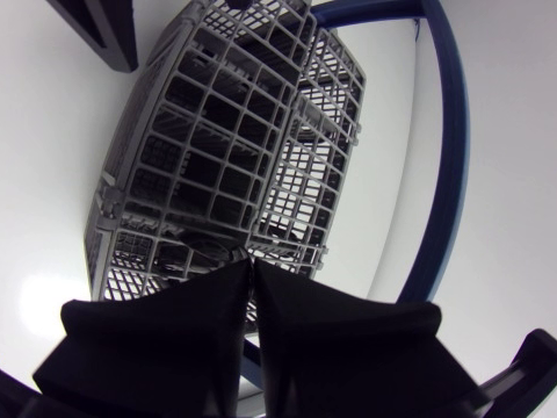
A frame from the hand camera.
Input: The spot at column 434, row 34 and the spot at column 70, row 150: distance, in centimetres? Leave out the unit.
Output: 24.6
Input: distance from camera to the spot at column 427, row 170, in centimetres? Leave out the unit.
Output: 57.0
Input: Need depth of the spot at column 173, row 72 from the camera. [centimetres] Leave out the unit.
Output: 10.2
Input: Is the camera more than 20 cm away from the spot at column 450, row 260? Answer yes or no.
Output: Yes.
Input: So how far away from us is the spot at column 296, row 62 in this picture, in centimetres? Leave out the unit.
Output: 14.5
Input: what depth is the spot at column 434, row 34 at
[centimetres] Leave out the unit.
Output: 8.3
